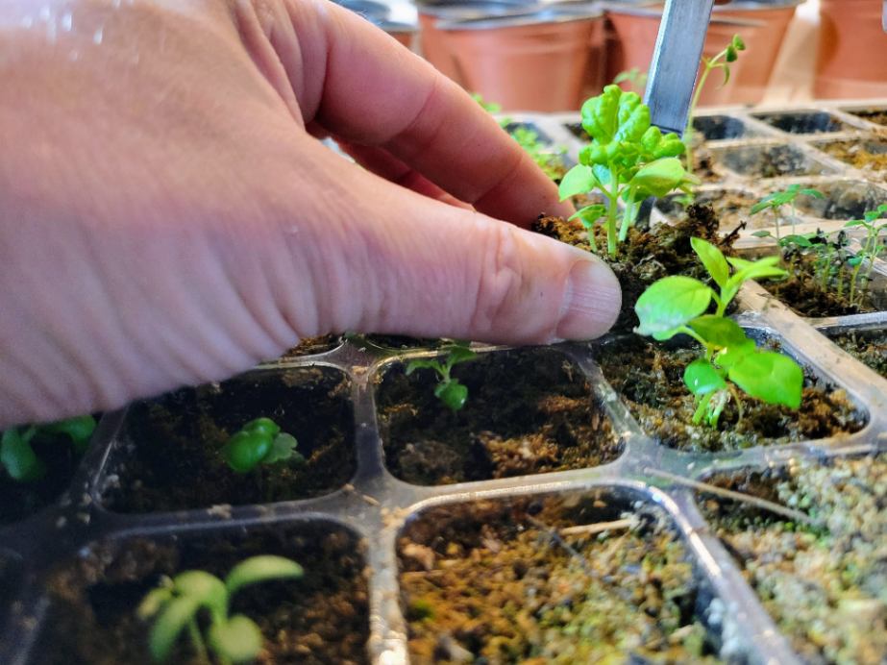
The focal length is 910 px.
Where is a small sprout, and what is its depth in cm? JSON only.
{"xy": [719, 335], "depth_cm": 19.4}
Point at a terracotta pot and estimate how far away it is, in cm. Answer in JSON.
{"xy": [527, 58], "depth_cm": 50.9}
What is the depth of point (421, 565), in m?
0.18
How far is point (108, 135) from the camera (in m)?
0.16
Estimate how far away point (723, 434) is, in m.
0.21
